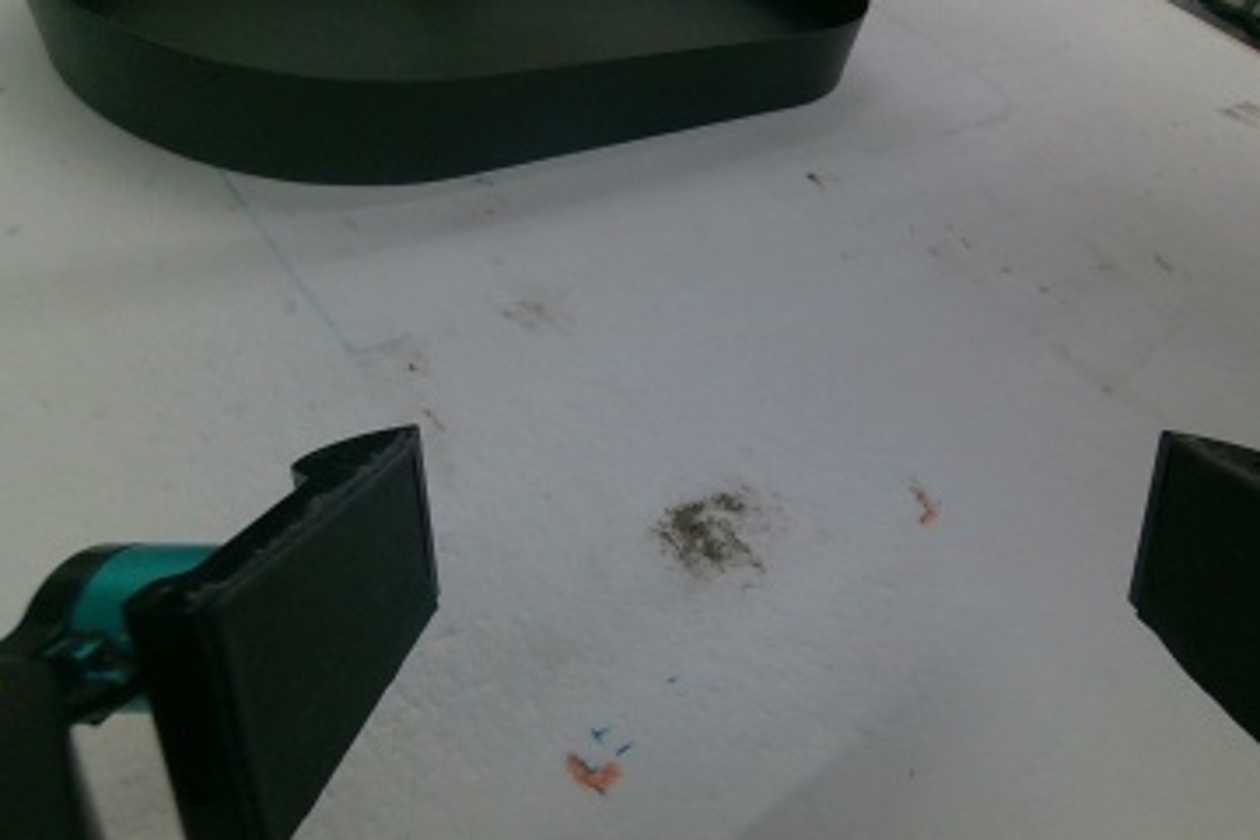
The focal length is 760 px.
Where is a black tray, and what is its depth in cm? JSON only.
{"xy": [337, 92], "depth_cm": 18.5}
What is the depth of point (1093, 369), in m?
0.239
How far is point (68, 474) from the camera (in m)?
0.136
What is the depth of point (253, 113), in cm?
18.5
